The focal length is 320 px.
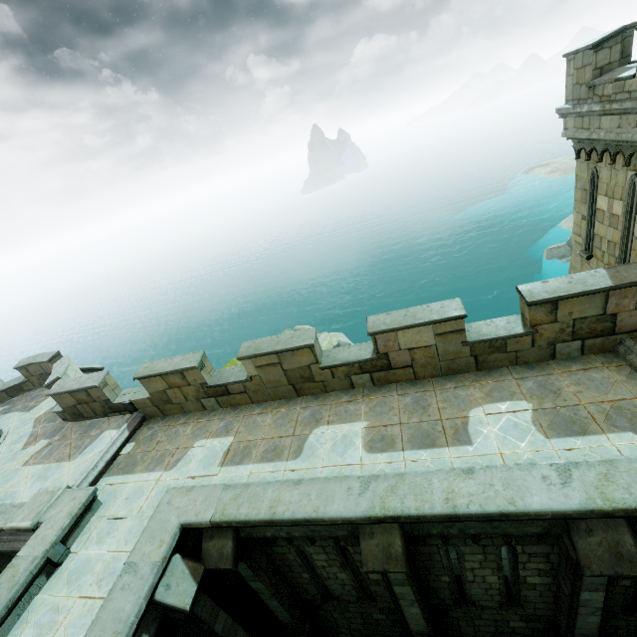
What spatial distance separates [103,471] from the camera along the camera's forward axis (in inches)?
368

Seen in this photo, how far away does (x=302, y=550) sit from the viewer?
24.1 ft

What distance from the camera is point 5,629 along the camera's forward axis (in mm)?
6191

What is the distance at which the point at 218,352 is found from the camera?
6531cm

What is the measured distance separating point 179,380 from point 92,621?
5.58 meters

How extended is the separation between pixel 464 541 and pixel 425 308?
4890mm

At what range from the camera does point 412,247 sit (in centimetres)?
7594

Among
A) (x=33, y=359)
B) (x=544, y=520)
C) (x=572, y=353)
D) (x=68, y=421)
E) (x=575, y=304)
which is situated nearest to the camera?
(x=544, y=520)

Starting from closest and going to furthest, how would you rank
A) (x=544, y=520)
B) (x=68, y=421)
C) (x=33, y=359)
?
(x=544, y=520) < (x=68, y=421) < (x=33, y=359)

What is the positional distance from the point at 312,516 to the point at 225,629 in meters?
3.94

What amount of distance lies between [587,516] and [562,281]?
476cm

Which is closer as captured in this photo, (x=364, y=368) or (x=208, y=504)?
(x=208, y=504)

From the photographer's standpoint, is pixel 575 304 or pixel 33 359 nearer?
pixel 575 304

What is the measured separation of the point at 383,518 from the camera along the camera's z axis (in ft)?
17.5

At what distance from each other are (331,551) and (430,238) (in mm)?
77086

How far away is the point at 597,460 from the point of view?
5.02 metres

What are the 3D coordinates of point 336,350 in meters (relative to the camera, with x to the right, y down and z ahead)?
(0.52, 0.92, 9.05)

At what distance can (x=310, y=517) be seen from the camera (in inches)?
225

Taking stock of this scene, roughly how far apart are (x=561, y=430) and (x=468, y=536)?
8.97 ft

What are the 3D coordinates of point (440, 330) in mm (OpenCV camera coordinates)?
(2968, 303, 7754)

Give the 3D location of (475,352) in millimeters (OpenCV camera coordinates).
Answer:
(3903, 855, 7930)

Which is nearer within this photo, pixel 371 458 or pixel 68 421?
pixel 371 458

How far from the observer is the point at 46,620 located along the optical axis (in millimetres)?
6203
